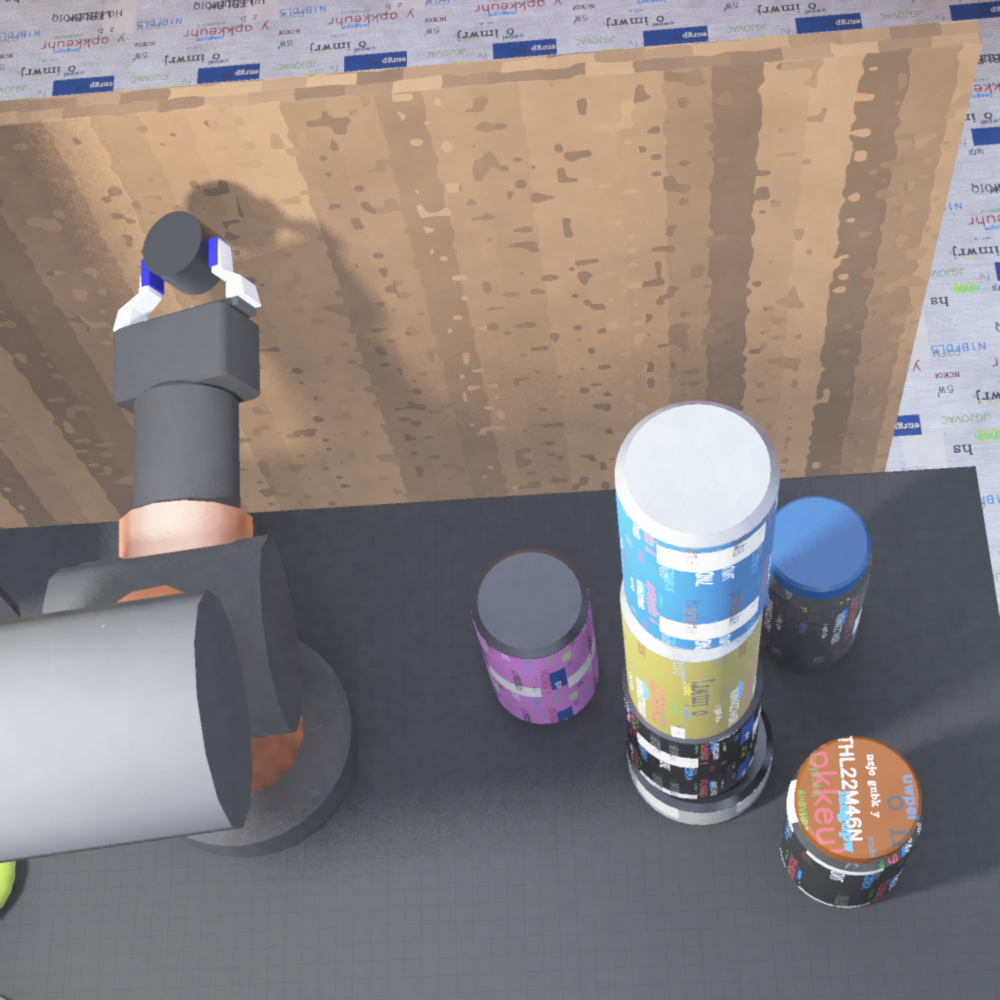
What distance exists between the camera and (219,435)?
1.043 metres

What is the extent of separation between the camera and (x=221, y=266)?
108.4cm

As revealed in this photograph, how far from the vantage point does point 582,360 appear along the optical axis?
1393mm

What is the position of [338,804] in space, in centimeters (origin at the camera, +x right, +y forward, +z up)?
(-9.7, 105.2, -18.3)

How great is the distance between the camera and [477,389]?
56.33 inches

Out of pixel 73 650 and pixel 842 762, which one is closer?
pixel 73 650

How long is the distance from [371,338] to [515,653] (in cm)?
45.9

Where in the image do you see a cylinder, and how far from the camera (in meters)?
[181, 252], 1.089 meters

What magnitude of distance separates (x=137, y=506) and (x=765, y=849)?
0.420 m

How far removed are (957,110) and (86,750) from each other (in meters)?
0.713

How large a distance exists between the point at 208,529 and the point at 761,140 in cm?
44.3

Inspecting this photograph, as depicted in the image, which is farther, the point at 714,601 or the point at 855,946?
the point at 855,946

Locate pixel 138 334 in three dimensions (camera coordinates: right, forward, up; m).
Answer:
(-0.222, 1.075, 0.102)

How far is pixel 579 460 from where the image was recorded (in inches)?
61.03

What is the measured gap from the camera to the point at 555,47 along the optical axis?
6.741 feet

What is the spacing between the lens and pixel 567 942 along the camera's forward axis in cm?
100.8

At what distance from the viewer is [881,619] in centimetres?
107.5

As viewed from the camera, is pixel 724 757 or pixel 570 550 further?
pixel 570 550
